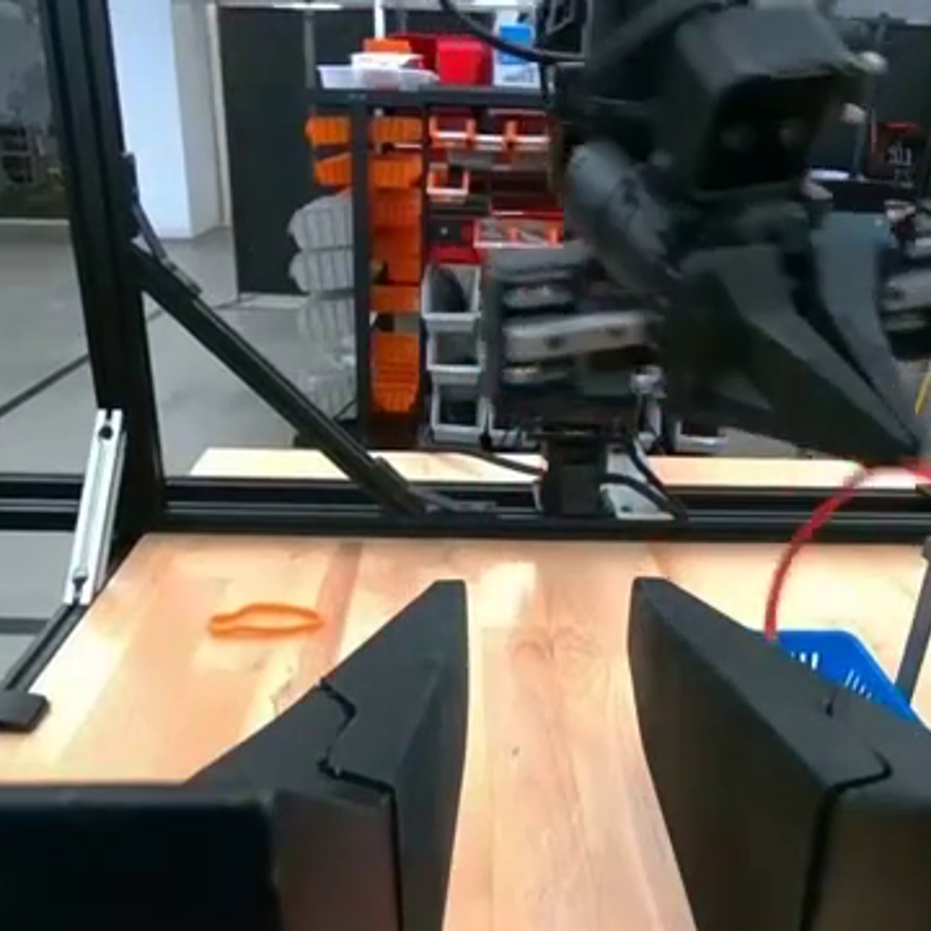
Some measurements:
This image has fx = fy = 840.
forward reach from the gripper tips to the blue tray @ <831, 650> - 32 centimetres
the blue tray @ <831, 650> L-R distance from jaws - Right: 20 centimetres
